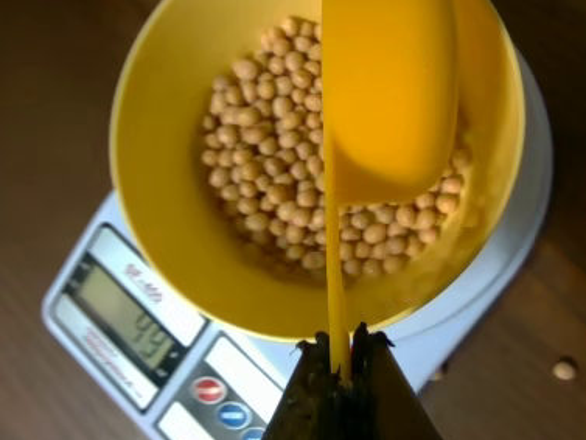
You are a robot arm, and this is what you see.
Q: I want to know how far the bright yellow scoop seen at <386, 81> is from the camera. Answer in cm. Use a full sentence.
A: The range from the camera to the bright yellow scoop seen at <386, 81> is 10.2 cm.
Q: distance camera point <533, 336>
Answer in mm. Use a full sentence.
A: From where the picture was taken, point <533, 336> is about 190 mm away.
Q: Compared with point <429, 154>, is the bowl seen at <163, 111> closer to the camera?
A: No
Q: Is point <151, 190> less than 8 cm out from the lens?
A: No
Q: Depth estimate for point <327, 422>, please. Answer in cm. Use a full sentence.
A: Point <327, 422> is at a depth of 6.6 cm.
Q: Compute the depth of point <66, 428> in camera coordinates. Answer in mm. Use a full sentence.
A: Relative to the camera, point <66, 428> sits at a depth of 252 mm.
